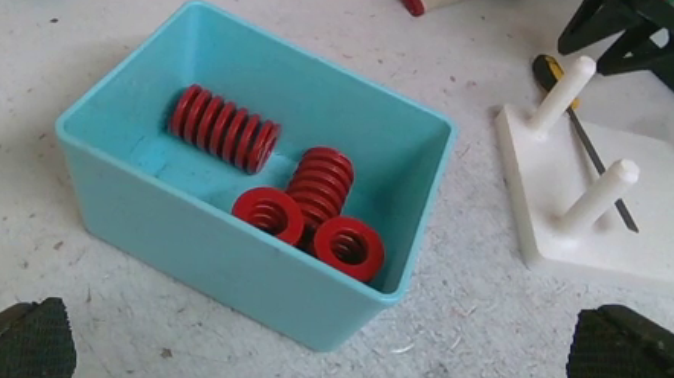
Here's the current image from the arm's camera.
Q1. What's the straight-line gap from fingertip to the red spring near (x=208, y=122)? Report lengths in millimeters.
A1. 214

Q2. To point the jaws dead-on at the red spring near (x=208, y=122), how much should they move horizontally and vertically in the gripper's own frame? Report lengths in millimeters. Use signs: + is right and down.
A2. (-61, 53)

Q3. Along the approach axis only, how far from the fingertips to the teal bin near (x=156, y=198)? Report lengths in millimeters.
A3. 116

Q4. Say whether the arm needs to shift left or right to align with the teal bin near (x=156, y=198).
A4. left

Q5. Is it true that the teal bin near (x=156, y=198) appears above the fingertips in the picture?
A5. yes

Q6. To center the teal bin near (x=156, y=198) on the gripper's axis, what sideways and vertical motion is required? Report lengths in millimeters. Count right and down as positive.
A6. (-64, 47)

